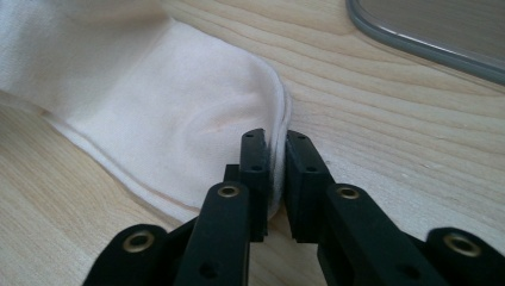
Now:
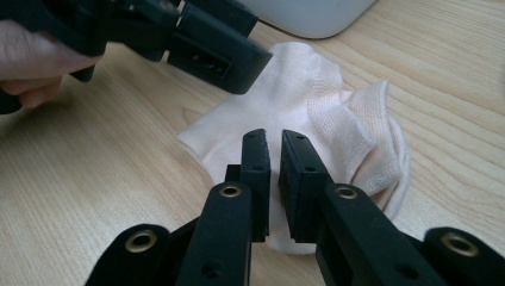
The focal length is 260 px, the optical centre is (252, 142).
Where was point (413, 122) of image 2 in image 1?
[259, 54]
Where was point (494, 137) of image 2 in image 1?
[329, 55]
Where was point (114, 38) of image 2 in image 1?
moved
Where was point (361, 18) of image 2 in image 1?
out of view
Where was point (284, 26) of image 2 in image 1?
out of view
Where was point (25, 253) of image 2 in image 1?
out of view
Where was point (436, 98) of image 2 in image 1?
[282, 29]
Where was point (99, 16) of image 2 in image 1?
moved
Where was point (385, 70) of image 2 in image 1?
[237, 12]
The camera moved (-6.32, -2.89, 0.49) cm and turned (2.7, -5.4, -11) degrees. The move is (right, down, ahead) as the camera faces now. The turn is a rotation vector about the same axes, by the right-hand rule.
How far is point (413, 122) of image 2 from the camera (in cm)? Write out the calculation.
In image 1: (259, 54)
Lens distortion: small
Corrected for the turn = (259, 54) rotated by (-2.7, 5.4, 11) degrees = (299, 72)
Shift in x = 299 - 413 = -114 px
Pixels from centre = 299 - 252 = 47 px
Depth = (focal length * move right - pixels from centre * move ahead) / shift = (260 * (-6.32) - 47 * 0.49) / (-114) = (-1643.2 - 23.03) / (-114) = -1666.23 / (-114) = 14.6 cm
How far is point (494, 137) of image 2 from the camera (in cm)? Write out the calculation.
In image 1: (329, 55)
Lens distortion: small
Corrected for the turn = (329, 55) rotated by (-2.7, 5.4, 11) degrees = (370, 84)
Shift in x = 370 - 494 = -124 px
Pixels from centre = 370 - 252 = 118 px
Depth = (focal length * move right - pixels from centre * move ahead) / shift = (260 * (-6.32) - 118 * 0.49) / (-124) = (-1643.2 - 57.82) / (-124) = -1701.02 / (-124) = 13.7 cm
